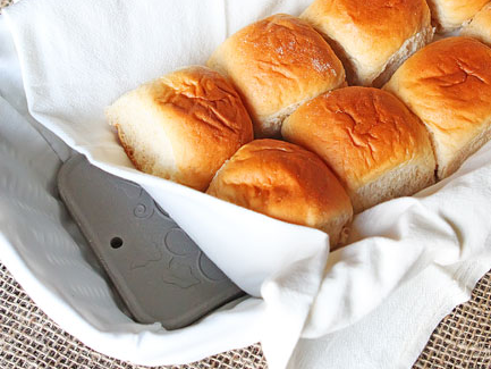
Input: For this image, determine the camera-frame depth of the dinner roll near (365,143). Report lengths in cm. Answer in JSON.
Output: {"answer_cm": 48.2}
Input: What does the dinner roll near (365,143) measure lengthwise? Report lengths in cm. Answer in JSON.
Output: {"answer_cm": 6.3}
